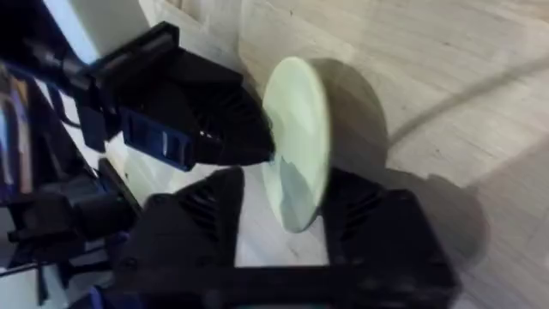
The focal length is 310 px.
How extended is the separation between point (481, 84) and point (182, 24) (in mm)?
274

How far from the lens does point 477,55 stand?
0.155 meters

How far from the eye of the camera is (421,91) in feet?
0.573

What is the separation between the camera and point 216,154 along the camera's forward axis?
218mm

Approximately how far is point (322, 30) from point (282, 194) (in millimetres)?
117

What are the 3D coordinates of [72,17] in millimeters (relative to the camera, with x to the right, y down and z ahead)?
(-122, -79, 186)

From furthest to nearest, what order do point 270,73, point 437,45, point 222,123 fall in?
1. point 270,73
2. point 222,123
3. point 437,45

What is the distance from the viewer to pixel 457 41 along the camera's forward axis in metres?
0.159

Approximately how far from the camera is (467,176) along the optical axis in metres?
0.166

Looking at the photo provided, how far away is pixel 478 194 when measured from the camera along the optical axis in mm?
164

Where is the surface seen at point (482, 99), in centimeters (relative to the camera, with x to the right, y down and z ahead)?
(10.2, -2.5, 15.6)

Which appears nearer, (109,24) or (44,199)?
(109,24)

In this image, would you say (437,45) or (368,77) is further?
(368,77)

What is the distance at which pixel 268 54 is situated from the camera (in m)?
0.247

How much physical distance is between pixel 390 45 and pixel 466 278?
13.8 cm

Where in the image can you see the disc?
(298, 141)

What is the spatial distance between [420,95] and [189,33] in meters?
0.234

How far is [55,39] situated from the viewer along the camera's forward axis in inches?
8.84
